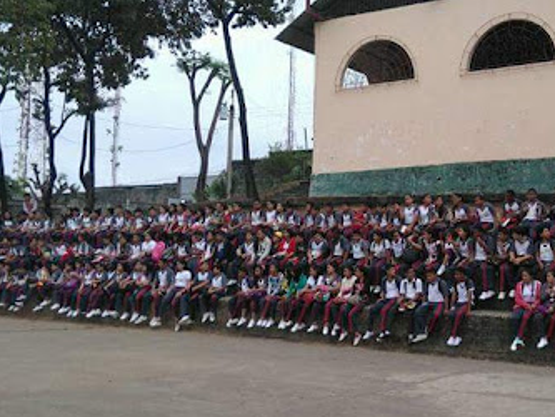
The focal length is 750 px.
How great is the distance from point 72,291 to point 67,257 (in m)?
1.15

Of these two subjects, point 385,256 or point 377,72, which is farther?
point 377,72

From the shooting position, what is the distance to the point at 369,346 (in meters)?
10.5

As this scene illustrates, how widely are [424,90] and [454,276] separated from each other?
7.13 m

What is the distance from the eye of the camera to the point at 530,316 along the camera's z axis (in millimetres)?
8867

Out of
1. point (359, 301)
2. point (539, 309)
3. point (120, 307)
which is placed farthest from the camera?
point (120, 307)

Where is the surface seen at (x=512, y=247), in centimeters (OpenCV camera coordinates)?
(335, 56, 1038)

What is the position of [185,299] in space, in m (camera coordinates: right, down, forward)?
(-1.53, 1.54, 12.99)

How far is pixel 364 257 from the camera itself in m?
11.8

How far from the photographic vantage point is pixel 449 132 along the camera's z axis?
16.0 metres

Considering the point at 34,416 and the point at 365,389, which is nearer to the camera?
the point at 34,416

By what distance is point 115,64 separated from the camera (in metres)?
24.1

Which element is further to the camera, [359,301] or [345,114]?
[345,114]

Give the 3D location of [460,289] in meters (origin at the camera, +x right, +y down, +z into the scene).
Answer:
(2.44, 1.08, 9.74)

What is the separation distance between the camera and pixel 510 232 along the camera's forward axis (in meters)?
10.7

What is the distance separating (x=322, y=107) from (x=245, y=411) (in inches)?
498

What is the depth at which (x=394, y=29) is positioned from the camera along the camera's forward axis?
1696 centimetres

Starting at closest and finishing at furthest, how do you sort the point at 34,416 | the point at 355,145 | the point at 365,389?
1. the point at 34,416
2. the point at 365,389
3. the point at 355,145

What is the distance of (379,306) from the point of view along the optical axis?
10.5 metres

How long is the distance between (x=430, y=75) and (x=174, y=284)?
7.27 m

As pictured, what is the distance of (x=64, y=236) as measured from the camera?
17868 millimetres

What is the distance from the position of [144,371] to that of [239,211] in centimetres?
780

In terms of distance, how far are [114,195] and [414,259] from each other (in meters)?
28.0
